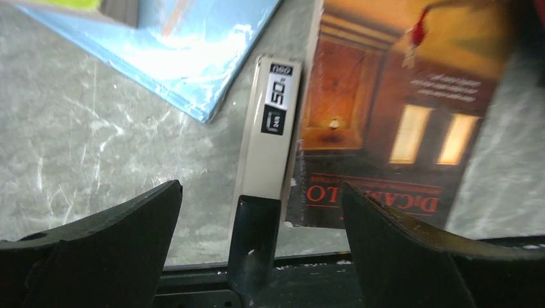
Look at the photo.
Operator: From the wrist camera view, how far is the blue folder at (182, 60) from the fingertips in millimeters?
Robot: 96 mm
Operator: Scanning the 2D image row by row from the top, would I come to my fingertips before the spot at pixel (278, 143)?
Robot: no
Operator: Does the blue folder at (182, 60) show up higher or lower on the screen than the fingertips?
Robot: higher
